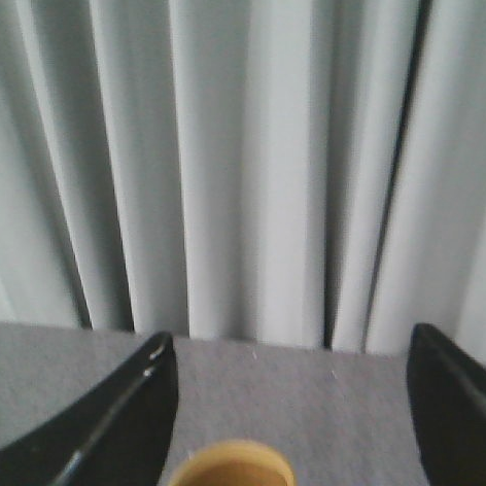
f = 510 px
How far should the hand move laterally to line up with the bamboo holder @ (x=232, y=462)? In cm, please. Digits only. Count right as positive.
-4
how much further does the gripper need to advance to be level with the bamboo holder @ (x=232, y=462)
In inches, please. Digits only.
7
